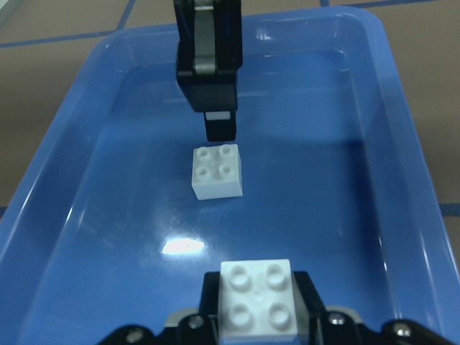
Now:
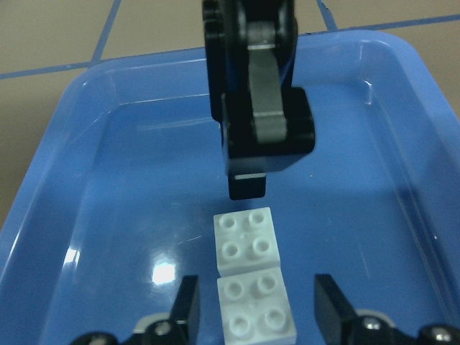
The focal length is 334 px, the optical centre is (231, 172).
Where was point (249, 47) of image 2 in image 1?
[195, 8]
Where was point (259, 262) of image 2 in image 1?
[222, 181]
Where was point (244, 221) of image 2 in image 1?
[216, 153]
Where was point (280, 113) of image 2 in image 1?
[213, 54]
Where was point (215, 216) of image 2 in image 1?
[194, 149]
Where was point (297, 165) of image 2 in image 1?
[271, 118]
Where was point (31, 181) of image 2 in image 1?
[61, 118]
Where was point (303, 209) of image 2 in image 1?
[269, 151]
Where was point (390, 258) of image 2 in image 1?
[329, 188]
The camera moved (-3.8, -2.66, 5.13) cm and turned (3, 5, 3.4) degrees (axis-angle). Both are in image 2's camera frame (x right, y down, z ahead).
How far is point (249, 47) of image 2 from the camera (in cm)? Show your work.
Match in image 1: (195, 8)
Lens distortion: small
With the camera's turn undone = (195, 8) rotated by (-3, -5, -3.4) degrees = (157, 30)
Disparity in x = 157 - 249 = -92 px
Pixels from centre = 157 - 231 = -74 px
Depth = (focal length * move right - pixels from centre * move ahead) / disparity = (334 * (-3.8) - (-74) * 5.13) / (-92) = (-1269.2 - (-379.62)) / (-92) = -889.58 / (-92) = 9.7 cm
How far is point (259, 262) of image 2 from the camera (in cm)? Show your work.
Match in image 1: (222, 181)
Lens distortion: small
With the camera's turn undone = (222, 181) rotated by (-3, -5, -3.4) degrees = (194, 200)
Disparity in x = 194 - 259 = -65 px
Pixels from centre = 194 - 231 = -37 px
Depth = (focal length * move right - pixels from centre * move ahead) / disparity = (334 * (-3.8) - (-37) * 5.13) / (-65) = (-1269.2 - (-189.81)) / (-65) = -1079.39 / (-65) = 16.6 cm
